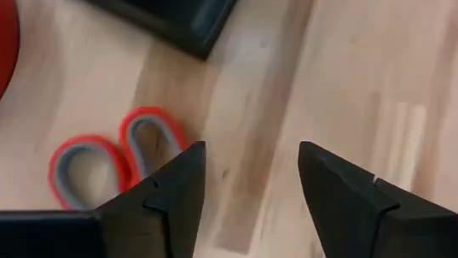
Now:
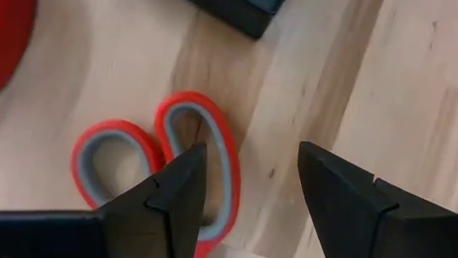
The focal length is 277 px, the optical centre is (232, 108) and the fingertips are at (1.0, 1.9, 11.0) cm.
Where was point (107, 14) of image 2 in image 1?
[79, 46]
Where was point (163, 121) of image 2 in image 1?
[127, 133]
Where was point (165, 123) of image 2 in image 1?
[129, 134]
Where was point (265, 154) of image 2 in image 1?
[218, 156]
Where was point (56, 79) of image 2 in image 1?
[36, 103]
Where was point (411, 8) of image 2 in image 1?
[334, 27]
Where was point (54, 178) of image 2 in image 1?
[33, 187]
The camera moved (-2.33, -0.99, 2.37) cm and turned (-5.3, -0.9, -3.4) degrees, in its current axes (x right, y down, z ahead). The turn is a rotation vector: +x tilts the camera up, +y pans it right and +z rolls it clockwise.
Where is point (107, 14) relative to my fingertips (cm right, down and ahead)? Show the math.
Same point in image 1: (79, 46)
Lens distortion: small
Without the rotation = (79, 46) rotated by (5.3, 0.9, 3.4) degrees = (85, 10)
Disparity in x = 85 − 107 = -22 px
Pixels from centre = 85 − 232 = -147 px
Depth = (focal length × move right − pixels from centre × move ahead) ÷ disparity = (277 × (-2.33) − (-147) × 2.37) ÷ (-22) = (-645.41 − (-348.39)) ÷ (-22) = -297.02 ÷ (-22) = 13.5 cm
Right of the camera = (x − centre x) × depth ÷ focal length = (107 − 232) × 13.5 ÷ 277 = -6.1 cm
Down from the camera = (y − centre y) × depth ÷ focal length = (14 − 108) × 13.5 ÷ 277 = -4.6 cm
Offset = (right, down, depth) − fingertips = (-6.1, -4.6, 13.5) − (1.0, 1.9, 11.0) = (-7.1, -6.5, 2.5) cm
Between the fingers? no
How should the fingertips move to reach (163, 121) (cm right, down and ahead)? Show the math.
Same point in image 1: (127, 133)
Lens distortion: small
Without the rotation = (127, 133) rotated by (5.3, 0.9, 3.4) degrees = (132, 101)
Disparity in x = 132 − 163 = -31 px
Pixels from centre = 132 − 232 = -100 px
Depth = (focal length × move right − pixels from centre × move ahead) ÷ disparity = (277 × (-2.33) − (-100) × 2.37) ÷ (-31) = (-645.41 − (-237)) ÷ (-31) = -408.41 ÷ (-31) = 13.2 cm
Right of the camera = (x − centre x) × depth ÷ focal length = (163 − 232) × 13.2 ÷ 277 = -3.3 cm
Down from the camera = (y − centre y) × depth ÷ focal length = (121 − 108) × 13.2 ÷ 277 = 0.6 cm
Offset = (right, down, depth) − fingertips = (-3.3, 0.6, 13.2) − (1.0, 1.9, 11.0) = (-4.3, -1.3, 2.2) cm
Between the fingers? no
